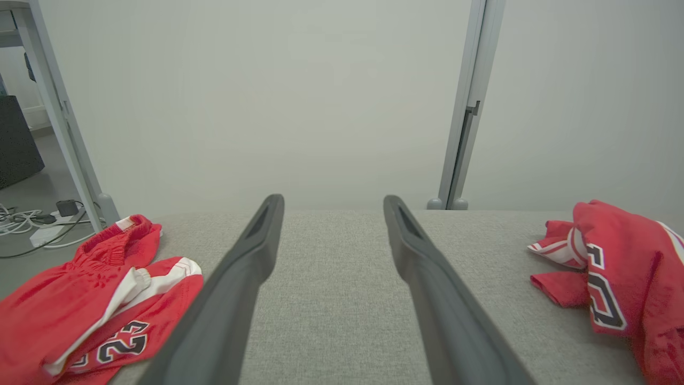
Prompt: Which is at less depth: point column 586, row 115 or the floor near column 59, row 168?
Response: point column 586, row 115

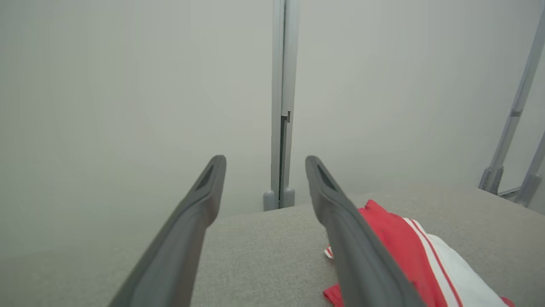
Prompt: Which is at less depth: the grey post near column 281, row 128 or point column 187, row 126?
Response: point column 187, row 126

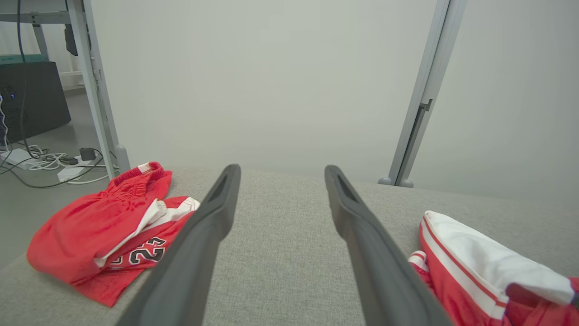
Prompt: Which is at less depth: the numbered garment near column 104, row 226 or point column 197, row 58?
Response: numbered garment near column 104, row 226

